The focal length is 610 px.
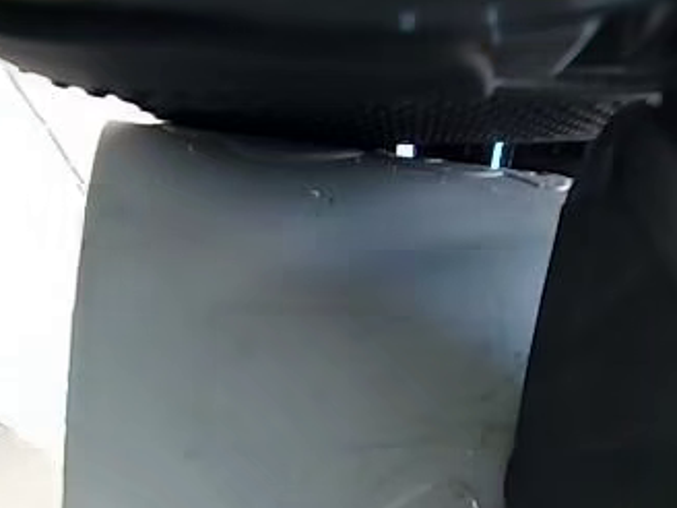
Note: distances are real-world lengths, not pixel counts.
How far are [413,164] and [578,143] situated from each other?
2.0cm

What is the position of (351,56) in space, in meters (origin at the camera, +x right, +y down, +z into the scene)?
(0.001, -0.016, 0.053)

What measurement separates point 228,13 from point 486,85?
0.02m

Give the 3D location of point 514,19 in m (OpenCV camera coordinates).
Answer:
(0.014, -0.018, 0.048)

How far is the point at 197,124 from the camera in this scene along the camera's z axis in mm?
75

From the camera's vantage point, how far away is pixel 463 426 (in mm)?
67

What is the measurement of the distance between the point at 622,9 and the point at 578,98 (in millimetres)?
10

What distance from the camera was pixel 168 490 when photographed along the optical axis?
0.07 meters

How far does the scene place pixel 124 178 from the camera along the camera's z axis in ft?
0.24

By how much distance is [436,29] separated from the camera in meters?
0.05

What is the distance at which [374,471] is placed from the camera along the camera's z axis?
6.8 cm

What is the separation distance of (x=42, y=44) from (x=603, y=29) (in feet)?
0.15

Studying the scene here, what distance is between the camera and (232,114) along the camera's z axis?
7.0 cm

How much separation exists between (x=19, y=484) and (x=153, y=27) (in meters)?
0.25

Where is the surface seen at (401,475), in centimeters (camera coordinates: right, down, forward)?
(0.7, 2.5, 6.8)

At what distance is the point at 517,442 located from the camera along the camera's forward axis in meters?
0.07

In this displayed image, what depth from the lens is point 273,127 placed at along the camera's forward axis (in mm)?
72
